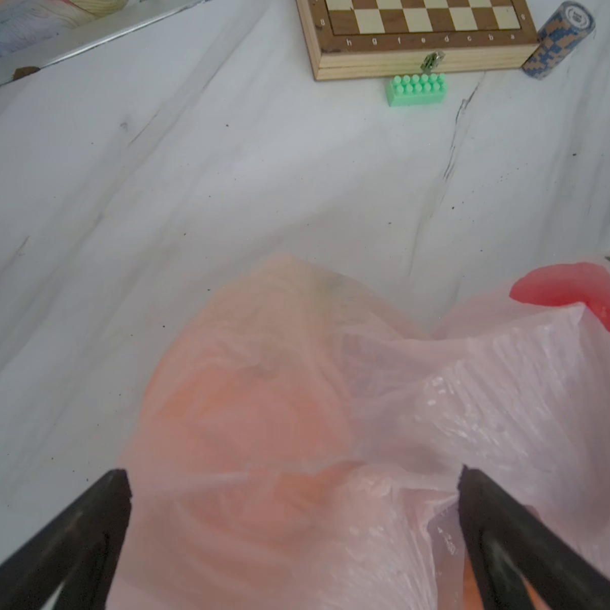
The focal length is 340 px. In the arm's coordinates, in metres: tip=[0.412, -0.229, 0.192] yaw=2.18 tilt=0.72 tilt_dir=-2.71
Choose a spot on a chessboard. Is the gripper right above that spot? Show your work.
Chessboard: pixel (366, 36)
Where the gripper would land: (261, 423)
Error right in the image: about 0.087 m
Error up in the image: about 0.321 m
Image right, in the arm's axes = (cos(yaw), sin(yaw)) = (cos(2.18), sin(2.18)) = (-0.572, 0.820)
Image up, in the arm's axes = (-sin(yaw), cos(yaw)) = (-0.820, -0.572)
Move = error right * image right + error up * image up = 0.087 * (-0.572, 0.820) + 0.321 * (-0.820, -0.572) = (-0.313, -0.112) m
Goal = tip + move = (0.412, -0.229) + (-0.313, -0.112) = (0.099, -0.341) m
Distance to move = sqrt((-0.313)^2 + (-0.112)^2) = 0.332 m
Lined up (within 0.02 m)? 0.332 >= 0.02, so no
